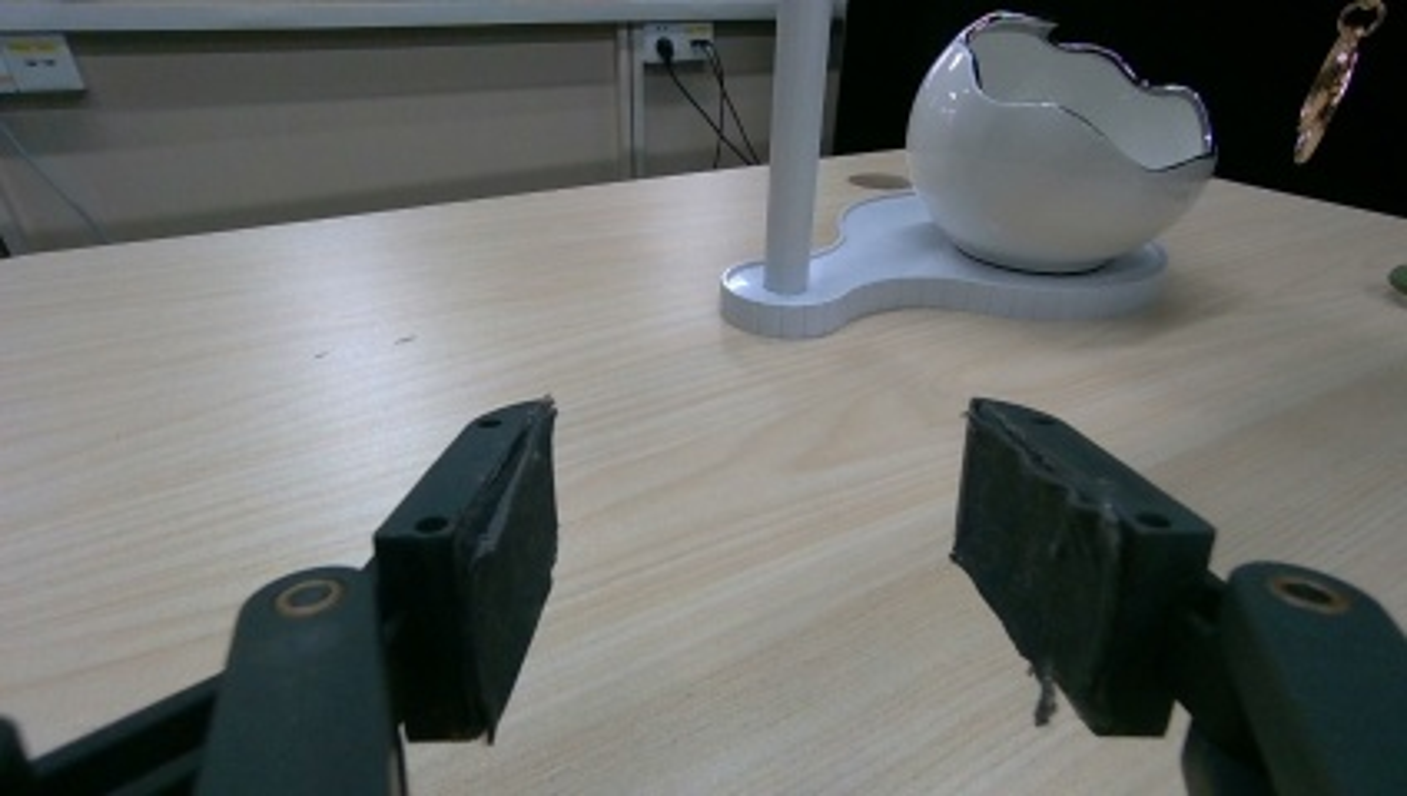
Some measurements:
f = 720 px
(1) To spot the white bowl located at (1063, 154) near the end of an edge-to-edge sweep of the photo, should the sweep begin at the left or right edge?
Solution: Left
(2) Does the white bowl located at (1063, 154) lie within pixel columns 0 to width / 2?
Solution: No
